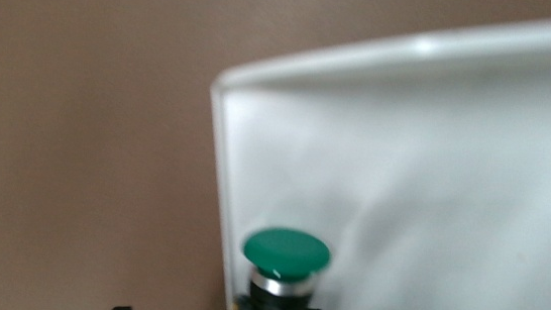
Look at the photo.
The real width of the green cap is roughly 3.7 cm.
